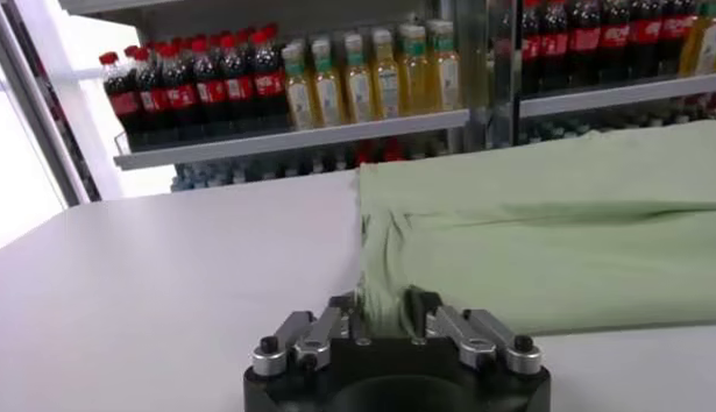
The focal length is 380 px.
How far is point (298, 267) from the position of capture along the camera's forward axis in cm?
28.4

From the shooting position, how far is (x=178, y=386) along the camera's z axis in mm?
200

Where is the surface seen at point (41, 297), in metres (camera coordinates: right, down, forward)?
(-0.239, 0.069, 0.287)

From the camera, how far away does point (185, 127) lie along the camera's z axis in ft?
3.12

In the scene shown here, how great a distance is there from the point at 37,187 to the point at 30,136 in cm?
26.2

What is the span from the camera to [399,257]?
0.28 m

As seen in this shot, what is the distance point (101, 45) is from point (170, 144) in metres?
0.76

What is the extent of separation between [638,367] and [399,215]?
0.624ft

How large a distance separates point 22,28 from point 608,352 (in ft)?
3.50

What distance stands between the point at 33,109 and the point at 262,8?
1.11 m

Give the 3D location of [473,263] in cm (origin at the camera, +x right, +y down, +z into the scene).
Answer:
(8.0, 4.0, 26.5)

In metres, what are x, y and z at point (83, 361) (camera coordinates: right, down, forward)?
(-0.162, 0.091, 0.224)

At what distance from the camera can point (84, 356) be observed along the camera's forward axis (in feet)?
0.74

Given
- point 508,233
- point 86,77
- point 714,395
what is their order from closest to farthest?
point 714,395
point 508,233
point 86,77

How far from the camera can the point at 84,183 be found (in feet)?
2.91

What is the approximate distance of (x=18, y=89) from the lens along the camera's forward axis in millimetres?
1483

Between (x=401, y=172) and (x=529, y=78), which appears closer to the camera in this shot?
(x=401, y=172)

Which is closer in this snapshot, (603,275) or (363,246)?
(603,275)

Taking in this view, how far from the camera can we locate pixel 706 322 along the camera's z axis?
0.20m

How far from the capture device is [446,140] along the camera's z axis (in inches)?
44.51

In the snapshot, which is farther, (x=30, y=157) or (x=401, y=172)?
(x=30, y=157)

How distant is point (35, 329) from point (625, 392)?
1.130 feet

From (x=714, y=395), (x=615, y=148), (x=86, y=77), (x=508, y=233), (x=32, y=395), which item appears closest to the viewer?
(x=714, y=395)
